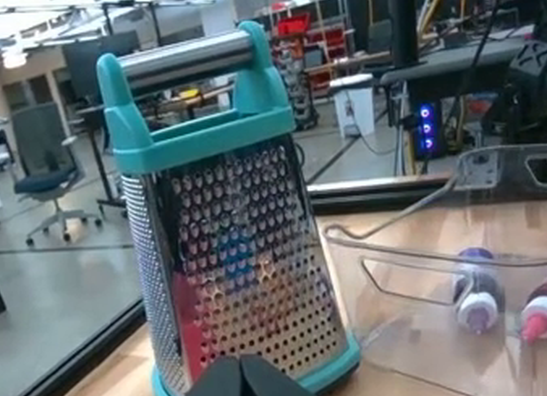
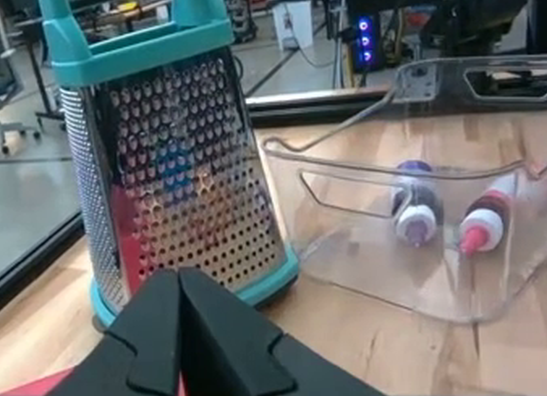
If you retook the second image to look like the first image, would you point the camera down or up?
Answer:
up
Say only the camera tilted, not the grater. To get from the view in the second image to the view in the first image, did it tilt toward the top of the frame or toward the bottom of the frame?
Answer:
toward the top of the frame
